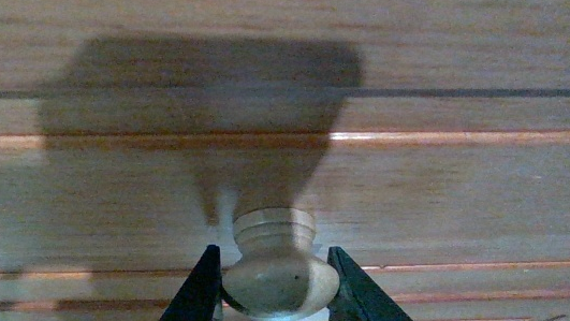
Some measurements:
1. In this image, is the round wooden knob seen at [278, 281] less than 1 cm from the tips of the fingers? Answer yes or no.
No.
